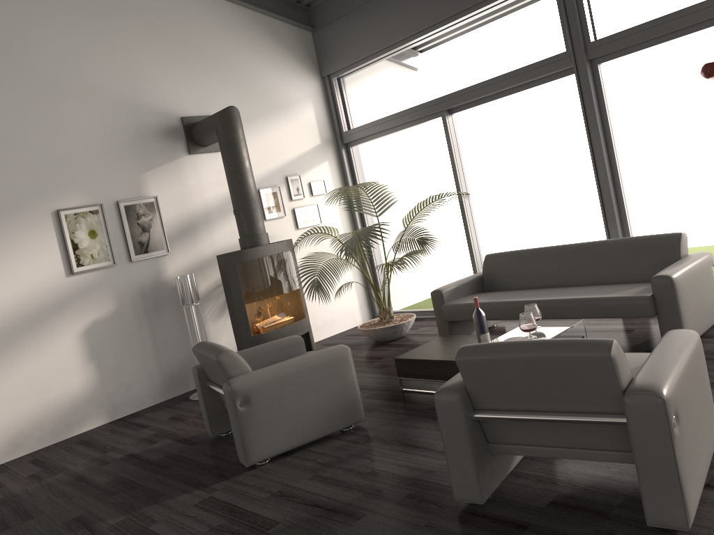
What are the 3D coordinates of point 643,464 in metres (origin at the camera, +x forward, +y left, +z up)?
(2.20, -1.02, -0.79)

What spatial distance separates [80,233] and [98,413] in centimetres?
159

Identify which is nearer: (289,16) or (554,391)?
(554,391)

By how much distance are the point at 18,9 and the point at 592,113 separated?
5.02m

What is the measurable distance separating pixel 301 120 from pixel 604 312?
429 cm

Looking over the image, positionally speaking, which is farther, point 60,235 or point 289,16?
point 289,16

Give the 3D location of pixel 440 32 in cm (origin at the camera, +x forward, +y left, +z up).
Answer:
(644, -87, 221)

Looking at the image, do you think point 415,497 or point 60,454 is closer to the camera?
point 415,497

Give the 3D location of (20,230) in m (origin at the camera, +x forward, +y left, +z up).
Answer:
(5.16, 2.81, 0.11)

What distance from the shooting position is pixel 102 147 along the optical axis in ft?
18.7

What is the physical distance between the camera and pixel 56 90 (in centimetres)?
547

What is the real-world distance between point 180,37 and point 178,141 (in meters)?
1.10

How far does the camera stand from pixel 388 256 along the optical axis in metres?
8.07

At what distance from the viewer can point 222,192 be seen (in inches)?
255

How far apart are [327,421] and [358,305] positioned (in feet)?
12.4

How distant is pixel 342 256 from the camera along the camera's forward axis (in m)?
7.53

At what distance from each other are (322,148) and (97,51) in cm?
272

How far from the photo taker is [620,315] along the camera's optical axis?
14.0ft

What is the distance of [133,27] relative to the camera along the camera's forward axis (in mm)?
6022

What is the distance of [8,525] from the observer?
11.8 feet

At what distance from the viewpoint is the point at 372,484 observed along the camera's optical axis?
3120 millimetres

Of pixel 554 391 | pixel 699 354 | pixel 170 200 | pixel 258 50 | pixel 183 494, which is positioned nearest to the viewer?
pixel 554 391

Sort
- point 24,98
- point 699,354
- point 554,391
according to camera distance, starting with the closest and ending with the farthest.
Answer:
1. point 554,391
2. point 699,354
3. point 24,98
